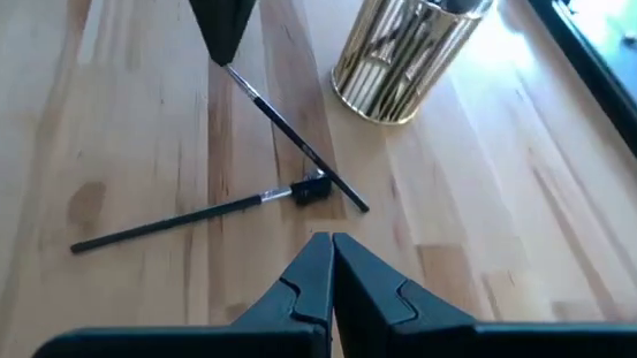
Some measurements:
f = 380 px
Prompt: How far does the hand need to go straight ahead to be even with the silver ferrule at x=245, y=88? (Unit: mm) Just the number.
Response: 186

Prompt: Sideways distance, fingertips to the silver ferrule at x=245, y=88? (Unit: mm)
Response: left: 50

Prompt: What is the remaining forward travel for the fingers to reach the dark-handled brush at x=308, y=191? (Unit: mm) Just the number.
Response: 130

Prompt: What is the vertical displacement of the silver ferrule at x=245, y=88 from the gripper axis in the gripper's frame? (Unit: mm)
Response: up: 25

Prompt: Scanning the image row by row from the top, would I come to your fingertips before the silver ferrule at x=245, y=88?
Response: no

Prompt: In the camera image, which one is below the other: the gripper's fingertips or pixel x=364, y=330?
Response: pixel x=364, y=330

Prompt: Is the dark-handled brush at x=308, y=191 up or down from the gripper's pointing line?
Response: down

